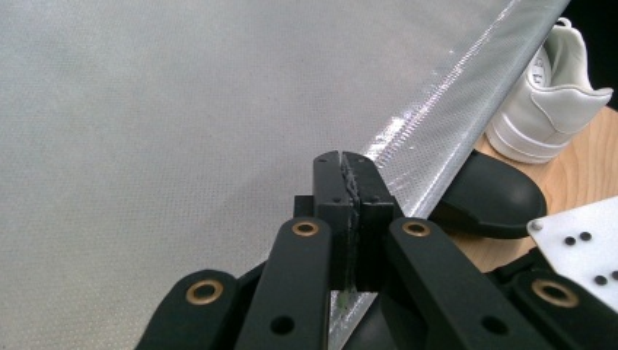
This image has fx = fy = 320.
Tell me how far into the scene the shelf located at (181,131) sits, measured from the camera.
roughly 151 millimeters

Can you tell if the slipper located at (490,199) is more than 200 millimeters away from the camera?
yes

Compare point (573,50) with point (474,61): which one is closer to the camera?
point (474,61)

